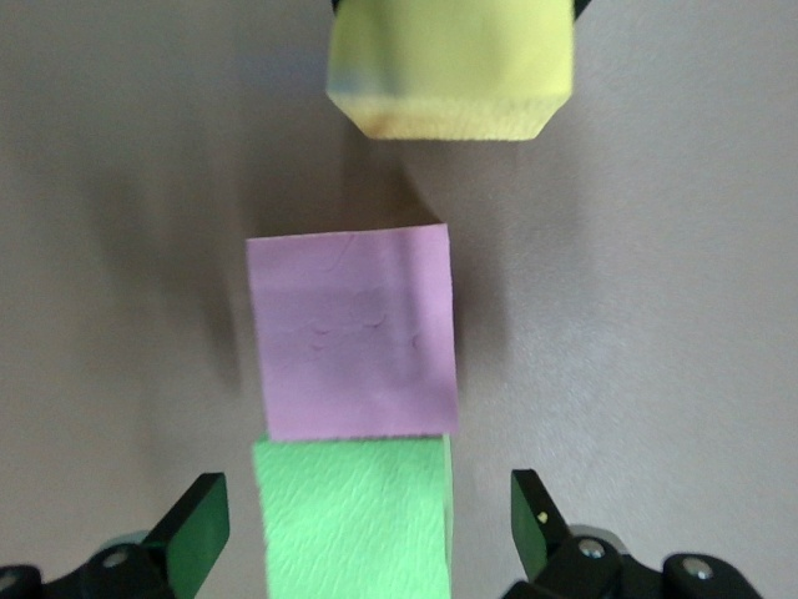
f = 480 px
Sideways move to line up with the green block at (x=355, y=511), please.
Left by 0.3 cm
